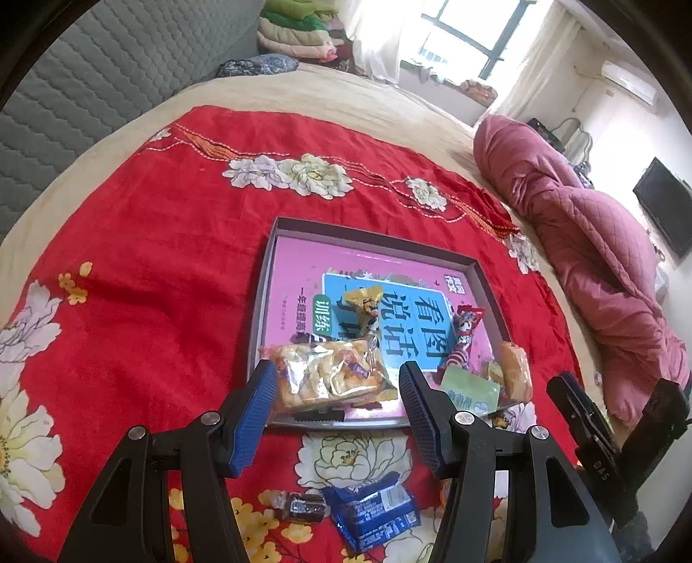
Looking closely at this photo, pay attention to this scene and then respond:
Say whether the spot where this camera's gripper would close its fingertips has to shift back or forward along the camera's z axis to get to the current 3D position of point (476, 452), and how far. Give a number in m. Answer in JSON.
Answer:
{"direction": "back", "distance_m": 0.073}

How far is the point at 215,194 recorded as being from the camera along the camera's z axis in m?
0.319

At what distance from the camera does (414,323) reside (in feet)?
0.987

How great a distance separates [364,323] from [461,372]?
0.104 meters

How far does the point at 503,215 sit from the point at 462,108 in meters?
2.621

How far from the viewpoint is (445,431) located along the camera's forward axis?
70 mm

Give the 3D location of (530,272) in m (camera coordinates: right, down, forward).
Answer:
(0.436, -0.056, 0.499)

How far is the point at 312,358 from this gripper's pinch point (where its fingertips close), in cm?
6.3

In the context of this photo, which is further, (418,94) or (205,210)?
(418,94)

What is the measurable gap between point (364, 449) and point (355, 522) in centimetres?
6.8

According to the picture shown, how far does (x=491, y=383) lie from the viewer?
0.230 m

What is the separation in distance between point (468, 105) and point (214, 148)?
2944 millimetres

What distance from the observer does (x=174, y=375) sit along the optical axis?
188 mm

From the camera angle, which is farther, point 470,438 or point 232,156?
point 232,156

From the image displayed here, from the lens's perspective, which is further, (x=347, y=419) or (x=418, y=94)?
(x=418, y=94)

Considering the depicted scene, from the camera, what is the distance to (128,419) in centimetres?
14.3

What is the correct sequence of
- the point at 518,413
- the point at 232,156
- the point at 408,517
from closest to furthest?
1. the point at 408,517
2. the point at 518,413
3. the point at 232,156

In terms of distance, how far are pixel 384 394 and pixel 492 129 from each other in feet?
2.777

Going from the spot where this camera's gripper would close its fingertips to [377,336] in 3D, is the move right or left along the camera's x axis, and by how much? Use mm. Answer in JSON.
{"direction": "right", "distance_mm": 34}

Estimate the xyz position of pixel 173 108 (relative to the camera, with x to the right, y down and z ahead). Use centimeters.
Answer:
(-42.4, -47.6, 45.0)

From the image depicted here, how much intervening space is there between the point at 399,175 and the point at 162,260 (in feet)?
1.483

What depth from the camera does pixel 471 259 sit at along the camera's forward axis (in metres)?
0.371

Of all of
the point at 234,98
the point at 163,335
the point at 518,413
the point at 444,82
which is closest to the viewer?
the point at 163,335

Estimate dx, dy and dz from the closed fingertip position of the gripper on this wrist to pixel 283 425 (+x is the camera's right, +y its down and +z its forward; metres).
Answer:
(-0.040, 0.056, 0.041)

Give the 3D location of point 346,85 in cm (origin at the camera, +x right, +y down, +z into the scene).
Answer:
(2.9, -96.5, 94.3)

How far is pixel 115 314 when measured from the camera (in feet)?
0.637

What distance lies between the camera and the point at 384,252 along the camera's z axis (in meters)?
0.351
